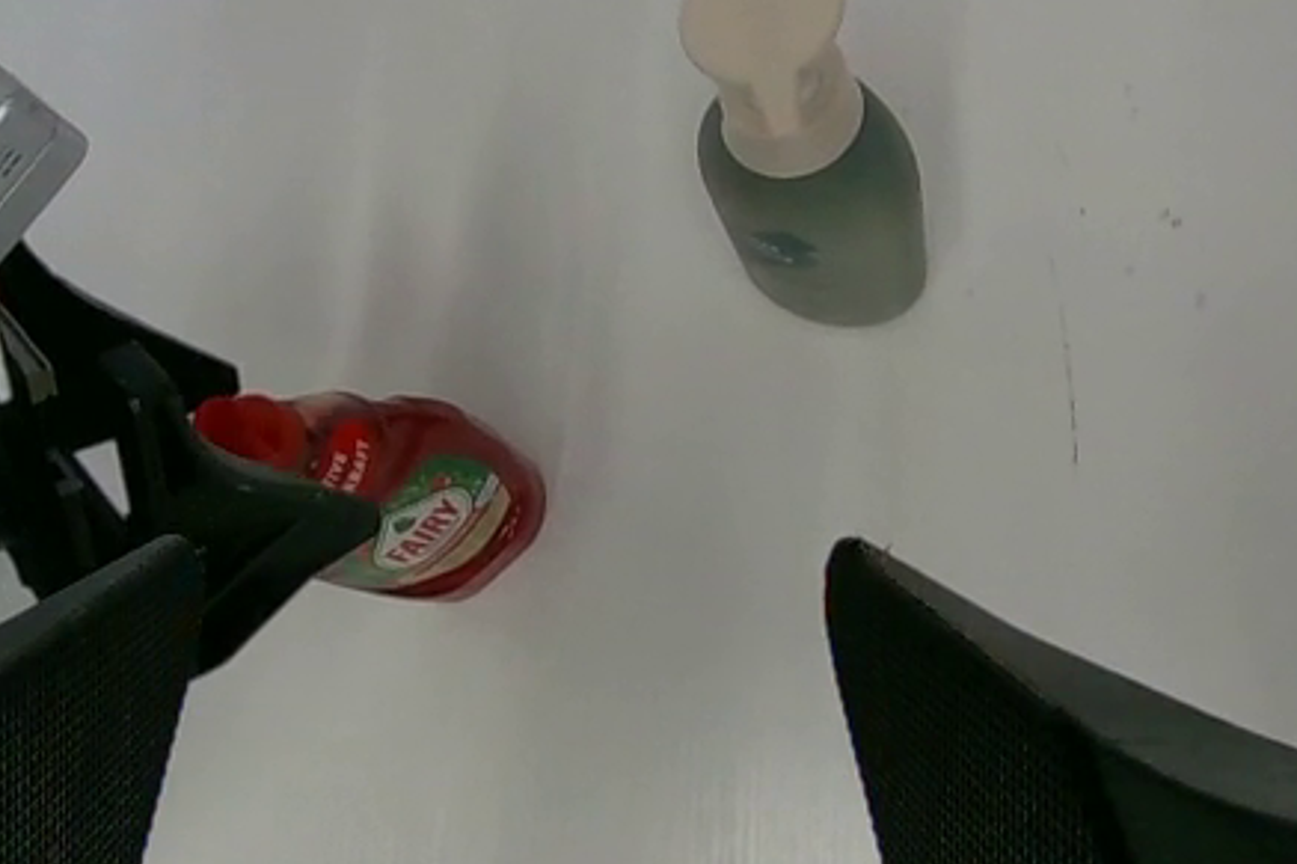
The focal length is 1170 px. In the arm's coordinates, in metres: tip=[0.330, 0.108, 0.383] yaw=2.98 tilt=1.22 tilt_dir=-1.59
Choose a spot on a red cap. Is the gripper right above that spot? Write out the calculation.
Red cap: pixel (256, 429)
Where the gripper would land: (841, 705)
Gap right in the image ~ -0.155 m
Gap up in the image ~ 0.079 m
Image right, in the arm's axes = (cos(yaw), sin(yaw)) = (cos(2.98), sin(2.98)) = (-0.987, 0.161)
Image up, in the arm's axes = (-sin(yaw), cos(yaw)) = (-0.161, -0.987)
Move = gap right * image right + gap up * image up = -0.155 * (-0.987, 0.161) + 0.079 * (-0.161, -0.987) = (0.140, -0.103) m
Target = tip + move = (0.330, 0.108) + (0.140, -0.103) = (0.470, 0.005) m
Distance to move = sqrt(0.140**2 + (-0.103)**2) = 0.174 m
Lined up (within 0.02 m)? 0.174 >= 0.02, so no
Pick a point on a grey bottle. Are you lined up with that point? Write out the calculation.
Grey bottle: pixel (811, 170)
Where the gripper would land: (841, 705)
Gap right in the image ~ 0.021 m, ignoring height (the point only appears left of the landing spot because of the viewpoint)
Gap up in the image ~ 0.164 m
Image right, in the arm's axes = (cos(yaw), sin(yaw)) = (cos(2.98), sin(2.98)) = (-0.987, 0.161)
Image up, in the arm's axes = (-sin(yaw), cos(yaw)) = (-0.161, -0.987)
Move = gap right * image right + gap up * image up = 0.021 * (-0.987, 0.161) + 0.164 * (-0.161, -0.987) = (-0.047, -0.158) m
Target = tip + move = (0.330, 0.108) + (-0.047, -0.158) = (0.283, -0.050) m
Distance to move = sqrt((-0.047)**2 + (-0.158)**2) = 0.165 m
Lined up (within 0.02 m)? 0.165 >= 0.02, so no
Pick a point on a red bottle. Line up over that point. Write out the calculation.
Red bottle: pixel (455, 494)
Where the gripper would land: (841, 705)
Gap right in the image ~ -0.130 m
Gap up in the image ~ 0.078 m
Image right, in the arm's axes = (cos(yaw), sin(yaw)) = (cos(2.98), sin(2.98)) = (-0.987, 0.161)
Image up, in the arm's axes = (-sin(yaw), cos(yaw)) = (-0.161, -0.987)
Move = gap right * image right + gap up * image up = -0.130 * (-0.987, 0.161) + 0.078 * (-0.161, -0.987) = (0.116, -0.098) m
Target = tip + move = (0.330, 0.108) + (0.116, -0.098) = (0.446, 0.010) m
Distance to move = sqrt(0.116**2 + (-0.098)**2) = 0.152 m
Lined up already (within 0.02 m)? 0.152 >= 0.02, so no
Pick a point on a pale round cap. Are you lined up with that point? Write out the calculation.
Pale round cap: pixel (764, 7)
Where the gripper would land: (841, 705)
Gap right in the image ~ 0.018 m, ignoring height (the point only appears left of the landing spot because of the viewpoint)
Gap up in the image ~ 0.184 m
Image right, in the arm's axes = (cos(yaw), sin(yaw)) = (cos(2.98), sin(2.98)) = (-0.987, 0.161)
Image up, in the arm's axes = (-sin(yaw), cos(yaw)) = (-0.161, -0.987)
Move = gap right * image right + gap up * image up = 0.018 * (-0.987, 0.161) + 0.184 * (-0.161, -0.987) = (-0.047, -0.179) m
Target = tip + move = (0.330, 0.108) + (-0.047, -0.179) = (0.283, -0.071) m
Distance to move = sqrt((-0.047)**2 + (-0.179)**2) = 0.185 m
Lined up (within 0.02 m)? 0.185 >= 0.02, so no
